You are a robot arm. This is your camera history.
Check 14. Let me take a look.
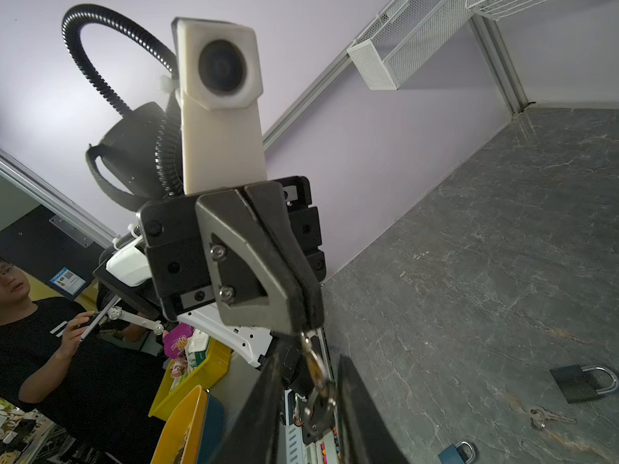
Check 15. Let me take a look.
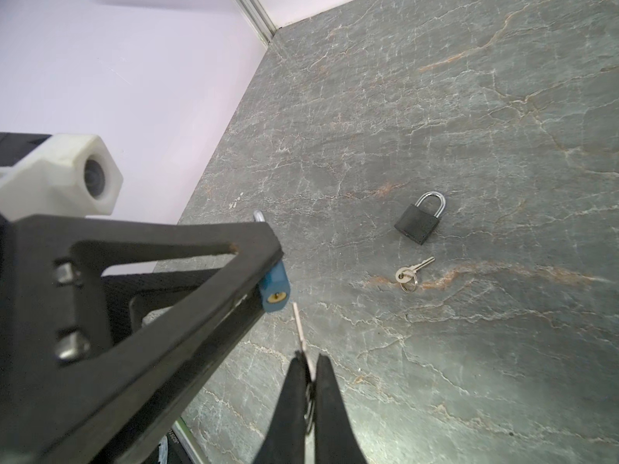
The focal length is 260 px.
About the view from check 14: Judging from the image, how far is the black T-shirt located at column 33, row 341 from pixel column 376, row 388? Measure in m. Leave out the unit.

1.219

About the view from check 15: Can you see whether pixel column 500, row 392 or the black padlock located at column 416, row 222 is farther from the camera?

black padlock located at column 416, row 222

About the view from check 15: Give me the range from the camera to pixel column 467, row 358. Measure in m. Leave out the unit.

0.209

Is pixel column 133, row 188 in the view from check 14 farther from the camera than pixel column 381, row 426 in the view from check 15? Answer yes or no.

No

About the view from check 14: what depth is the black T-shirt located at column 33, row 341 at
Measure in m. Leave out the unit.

0.946

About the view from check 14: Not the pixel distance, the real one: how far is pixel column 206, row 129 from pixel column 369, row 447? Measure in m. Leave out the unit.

0.133

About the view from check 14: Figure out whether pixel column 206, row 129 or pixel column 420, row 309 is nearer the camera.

pixel column 206, row 129

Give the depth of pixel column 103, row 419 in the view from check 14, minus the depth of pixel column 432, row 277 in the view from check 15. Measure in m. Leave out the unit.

0.805

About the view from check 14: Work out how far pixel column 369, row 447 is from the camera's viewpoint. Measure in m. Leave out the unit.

0.060

